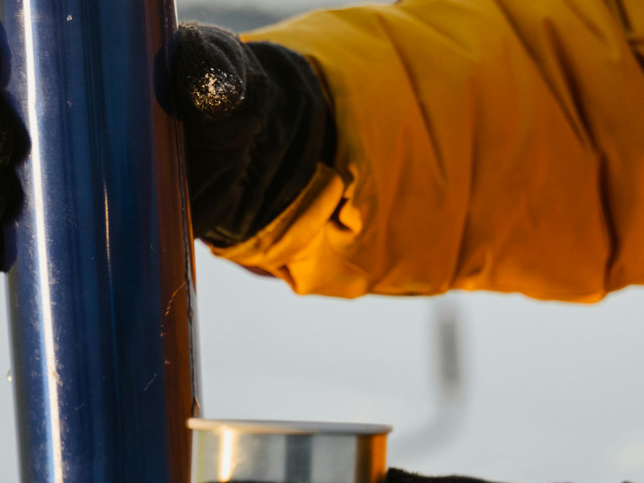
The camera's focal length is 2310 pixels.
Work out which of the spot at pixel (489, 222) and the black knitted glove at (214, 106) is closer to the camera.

The black knitted glove at (214, 106)

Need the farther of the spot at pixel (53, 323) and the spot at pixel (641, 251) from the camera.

The spot at pixel (641, 251)

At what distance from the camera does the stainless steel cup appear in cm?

Approximately 80.7 centimeters

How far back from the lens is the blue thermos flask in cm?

Approximately 87.0 centimeters

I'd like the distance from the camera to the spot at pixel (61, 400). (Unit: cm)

Approximately 88.5 centimeters

